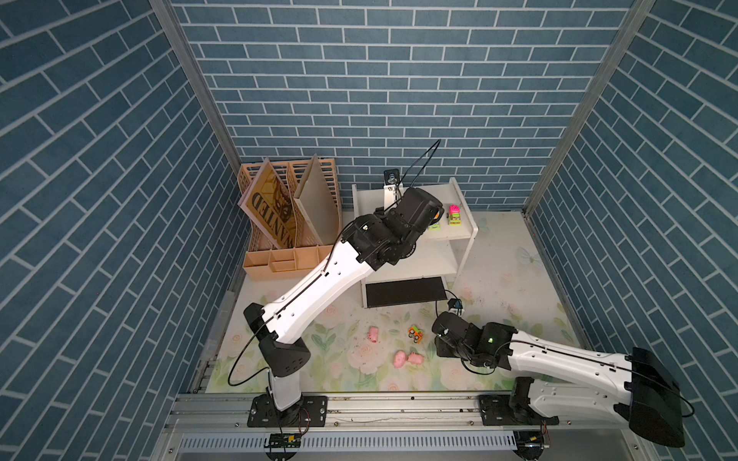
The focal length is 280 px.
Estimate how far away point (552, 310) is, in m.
0.950
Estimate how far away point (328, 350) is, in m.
0.860
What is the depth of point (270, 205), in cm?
95.7
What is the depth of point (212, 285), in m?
0.942
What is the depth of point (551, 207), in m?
1.128
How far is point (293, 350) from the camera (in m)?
0.445
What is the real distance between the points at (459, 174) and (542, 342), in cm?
74.6
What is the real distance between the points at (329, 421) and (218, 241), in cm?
67.1
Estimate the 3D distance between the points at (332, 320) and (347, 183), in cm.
54.2
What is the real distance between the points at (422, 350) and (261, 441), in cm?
48.2
